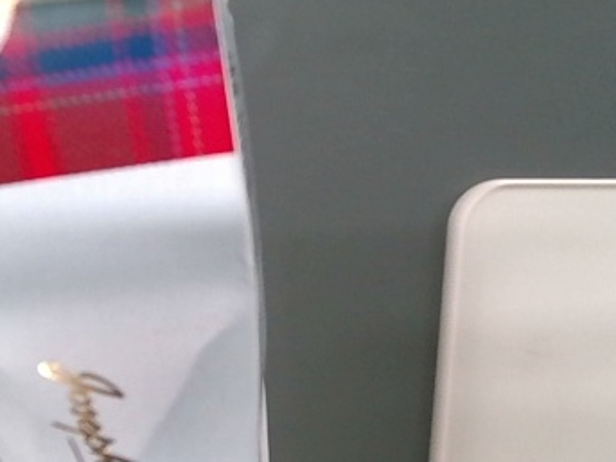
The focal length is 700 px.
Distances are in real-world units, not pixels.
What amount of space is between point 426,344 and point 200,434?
0.459m

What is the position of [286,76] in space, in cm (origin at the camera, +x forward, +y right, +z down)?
(48.3, -1.5, -10.2)

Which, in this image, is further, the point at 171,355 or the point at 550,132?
the point at 550,132

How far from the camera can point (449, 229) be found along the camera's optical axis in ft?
1.662

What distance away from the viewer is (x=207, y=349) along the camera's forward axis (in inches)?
3.08

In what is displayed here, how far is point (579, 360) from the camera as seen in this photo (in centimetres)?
52.4

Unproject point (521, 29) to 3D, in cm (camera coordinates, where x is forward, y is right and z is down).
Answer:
(48.2, 13.6, -12.8)

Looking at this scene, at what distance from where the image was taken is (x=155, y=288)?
0.076 metres

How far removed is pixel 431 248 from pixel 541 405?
14.8cm

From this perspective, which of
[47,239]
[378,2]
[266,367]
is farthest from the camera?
[266,367]

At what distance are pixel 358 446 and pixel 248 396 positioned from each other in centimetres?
48.0

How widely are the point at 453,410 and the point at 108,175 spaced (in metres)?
0.493

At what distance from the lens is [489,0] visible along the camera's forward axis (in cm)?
47.8

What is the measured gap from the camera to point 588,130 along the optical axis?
1.626 feet

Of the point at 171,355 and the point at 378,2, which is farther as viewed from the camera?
the point at 378,2

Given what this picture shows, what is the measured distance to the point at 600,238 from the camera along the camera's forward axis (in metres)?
0.510

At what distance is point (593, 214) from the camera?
507 millimetres

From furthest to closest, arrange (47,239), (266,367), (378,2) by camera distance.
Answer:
(266,367) → (378,2) → (47,239)

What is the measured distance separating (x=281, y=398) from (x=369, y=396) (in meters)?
0.067

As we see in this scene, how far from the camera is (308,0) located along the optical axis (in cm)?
47.4

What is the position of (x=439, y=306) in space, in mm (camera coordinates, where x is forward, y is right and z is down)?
(517, 95, 56)

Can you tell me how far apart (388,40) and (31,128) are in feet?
1.415

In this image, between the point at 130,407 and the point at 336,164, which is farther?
the point at 336,164
